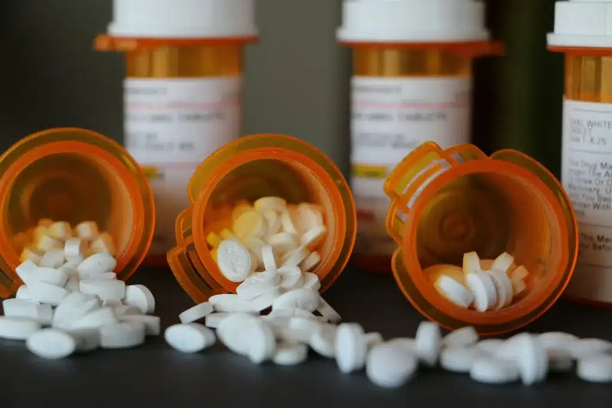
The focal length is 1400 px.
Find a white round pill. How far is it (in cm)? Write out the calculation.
Position in the image: (390, 365)
Opposite edges: (365, 365), (418, 364)
Span in pixels = sqrt((418 - 365)^2 + (365 - 364)^2) = 53 px
True span: about 1.0 cm
Distance from the camera = focal length * true span / span in pixels = 1400 * 1.0 / 53 = 26.4 cm
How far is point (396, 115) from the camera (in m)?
0.343
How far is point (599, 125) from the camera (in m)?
0.309
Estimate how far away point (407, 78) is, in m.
0.341
